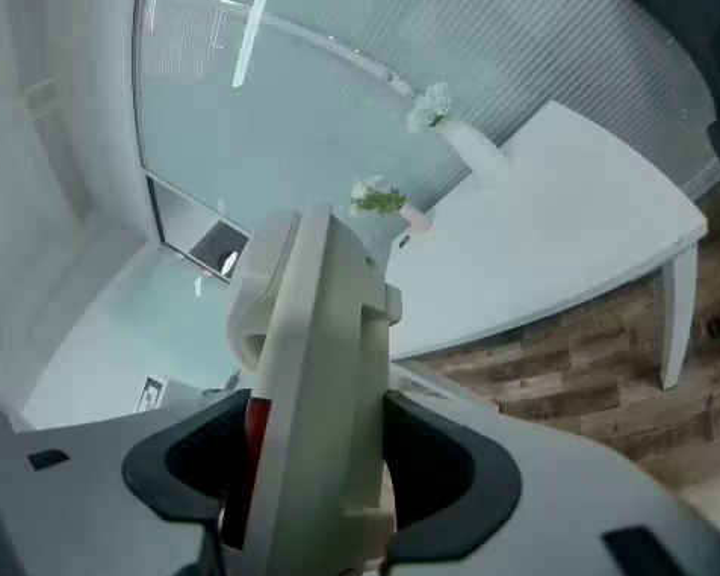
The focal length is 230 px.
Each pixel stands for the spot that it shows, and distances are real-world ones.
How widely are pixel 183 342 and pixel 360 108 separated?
1.990 m

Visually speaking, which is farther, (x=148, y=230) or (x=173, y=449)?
(x=148, y=230)

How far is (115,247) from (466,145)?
2.624 m

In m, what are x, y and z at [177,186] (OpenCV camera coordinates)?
(-1.107, -0.636, 1.057)

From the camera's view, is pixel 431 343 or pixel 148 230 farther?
pixel 148 230

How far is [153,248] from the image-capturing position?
1576 mm

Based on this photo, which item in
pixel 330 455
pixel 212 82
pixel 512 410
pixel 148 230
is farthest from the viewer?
pixel 148 230

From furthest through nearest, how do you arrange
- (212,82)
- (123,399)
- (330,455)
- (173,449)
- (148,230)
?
(148,230) → (123,399) → (212,82) → (330,455) → (173,449)

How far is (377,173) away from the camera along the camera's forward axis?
844 mm

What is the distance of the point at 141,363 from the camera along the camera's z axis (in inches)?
48.89

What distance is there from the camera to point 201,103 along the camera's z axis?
67.2 centimetres

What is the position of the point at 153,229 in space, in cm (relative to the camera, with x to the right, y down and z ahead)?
(-177.5, -51.4, 145.4)

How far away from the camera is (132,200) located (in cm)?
120.1

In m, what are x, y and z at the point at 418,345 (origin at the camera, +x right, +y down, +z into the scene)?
(0.136, 0.132, 0.526)

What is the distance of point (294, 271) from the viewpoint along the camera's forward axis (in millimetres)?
95

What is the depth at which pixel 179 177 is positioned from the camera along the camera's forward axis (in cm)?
100.2

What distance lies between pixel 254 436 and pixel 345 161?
3.075 feet

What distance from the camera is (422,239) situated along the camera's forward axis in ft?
2.598

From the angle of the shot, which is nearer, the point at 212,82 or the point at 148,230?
the point at 212,82

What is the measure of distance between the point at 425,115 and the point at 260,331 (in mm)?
565

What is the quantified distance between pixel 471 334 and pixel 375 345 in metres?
0.363

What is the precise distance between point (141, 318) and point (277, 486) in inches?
85.35

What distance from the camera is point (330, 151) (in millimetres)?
807
